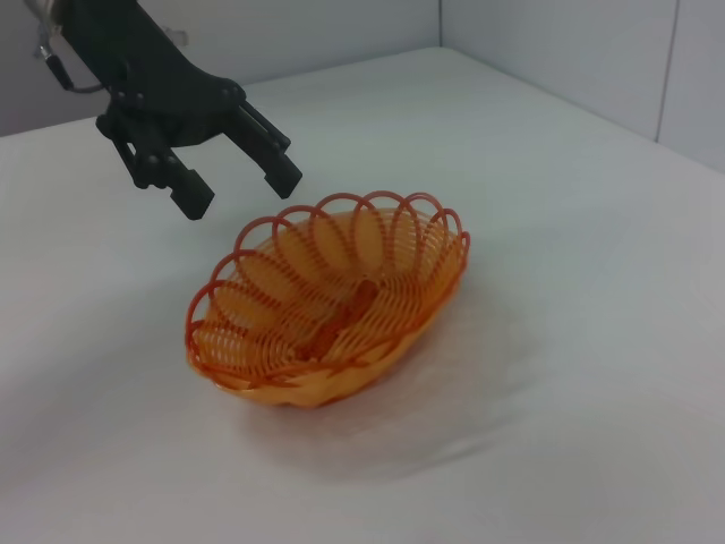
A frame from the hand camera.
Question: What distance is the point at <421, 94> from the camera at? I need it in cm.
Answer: Estimated at 75.2 centimeters.

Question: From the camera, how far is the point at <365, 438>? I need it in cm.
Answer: The depth is 33.4 centimeters.

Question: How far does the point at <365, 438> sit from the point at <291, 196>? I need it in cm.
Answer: Straight line: 27.9 centimeters.

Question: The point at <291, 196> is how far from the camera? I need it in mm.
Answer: It's about 565 millimeters away.

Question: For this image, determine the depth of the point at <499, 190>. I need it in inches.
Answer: Roughly 21.4 inches from the viewpoint.

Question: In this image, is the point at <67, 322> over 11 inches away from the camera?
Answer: Yes.

